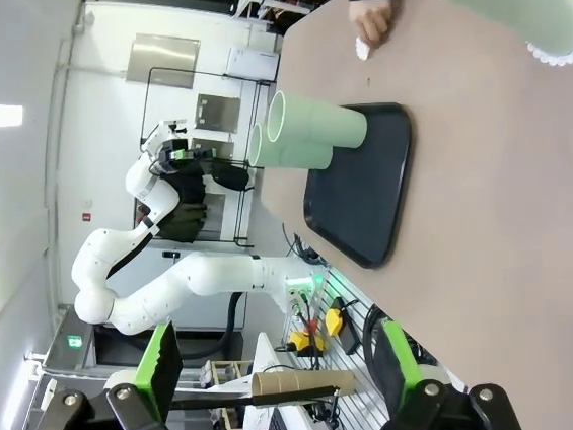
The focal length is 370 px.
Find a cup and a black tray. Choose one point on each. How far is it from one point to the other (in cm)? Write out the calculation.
Cup: at (298, 119), depth ≈ 56.2 cm
Black tray: at (354, 197), depth ≈ 64.8 cm
Offset in the image plane ≈ 15.7 cm
Depth offset = 64.8 − 56.2 = 8.6 cm
Straight-line distance = √(offset in the image plane² + depth offset²) = √(15.7² + 8.6²) = 17.9 cm
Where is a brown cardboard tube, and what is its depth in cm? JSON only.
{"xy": [273, 382], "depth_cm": 78.2}
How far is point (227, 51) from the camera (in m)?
4.120
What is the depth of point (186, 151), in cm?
93.6
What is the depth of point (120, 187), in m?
4.226
